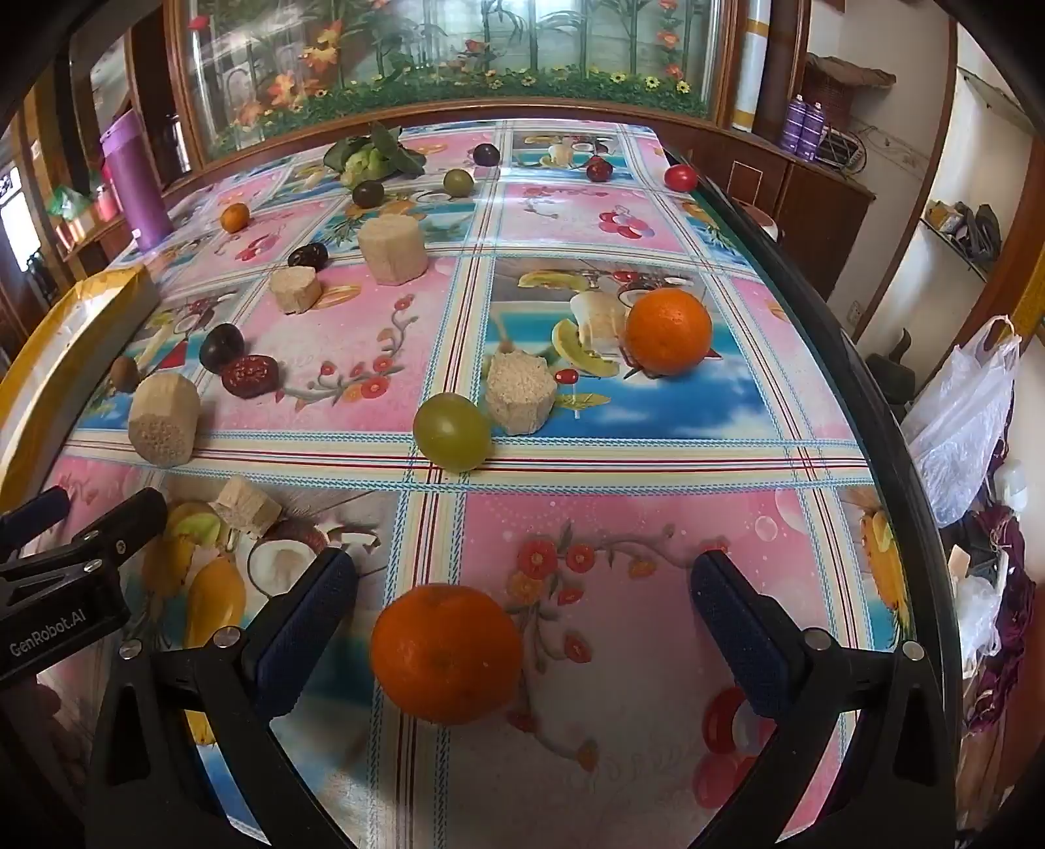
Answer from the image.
In a coordinate system for this image where y increases upward, would the orange seen at (445, 652) get a lower y value than the green grape seen at (452, 432)?
A. yes
B. no
Answer: A
In a depth visualization where nearer surfaces are drawn brighter, which would appear darker, the green grape seen at (452, 432) or the orange seen at (445, 652)?
A. the green grape
B. the orange
Answer: A
